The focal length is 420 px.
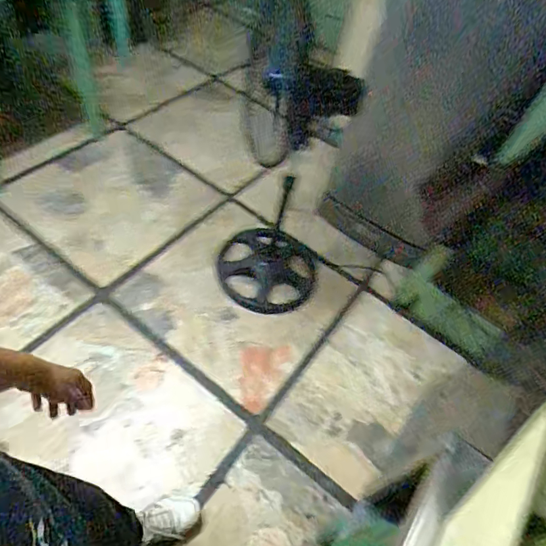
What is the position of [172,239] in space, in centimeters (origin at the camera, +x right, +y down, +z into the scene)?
(-40.9, -13.5, 167.9)

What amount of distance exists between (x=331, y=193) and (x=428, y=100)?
1.525 ft

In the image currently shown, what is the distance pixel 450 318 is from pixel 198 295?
35.75 inches

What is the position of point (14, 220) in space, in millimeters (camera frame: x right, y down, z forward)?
(-1102, -223, 1751)

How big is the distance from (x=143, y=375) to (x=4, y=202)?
1.083 metres

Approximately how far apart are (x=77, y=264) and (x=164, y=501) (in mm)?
927

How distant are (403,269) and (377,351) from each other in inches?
13.90

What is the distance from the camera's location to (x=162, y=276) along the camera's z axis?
1.533 m

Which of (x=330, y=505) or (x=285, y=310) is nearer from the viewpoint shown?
(x=330, y=505)

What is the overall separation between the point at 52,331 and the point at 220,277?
2.018 ft

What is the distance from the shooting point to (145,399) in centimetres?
131.0

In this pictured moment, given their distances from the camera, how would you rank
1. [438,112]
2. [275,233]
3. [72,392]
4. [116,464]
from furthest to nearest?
[275,233] > [438,112] > [116,464] > [72,392]

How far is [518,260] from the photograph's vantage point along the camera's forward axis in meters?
1.406

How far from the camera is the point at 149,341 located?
144.2 centimetres

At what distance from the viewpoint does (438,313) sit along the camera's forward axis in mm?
1511

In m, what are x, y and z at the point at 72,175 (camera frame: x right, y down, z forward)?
(-0.900, -0.436, 1.852)

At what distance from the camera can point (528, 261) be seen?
138.9 centimetres

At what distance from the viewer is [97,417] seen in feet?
4.079

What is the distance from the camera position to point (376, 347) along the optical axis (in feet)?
4.906

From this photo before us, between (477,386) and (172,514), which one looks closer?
(172,514)

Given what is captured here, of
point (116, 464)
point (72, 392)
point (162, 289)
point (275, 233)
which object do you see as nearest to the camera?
point (72, 392)

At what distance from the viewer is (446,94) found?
49.78 inches

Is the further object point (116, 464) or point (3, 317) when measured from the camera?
point (3, 317)
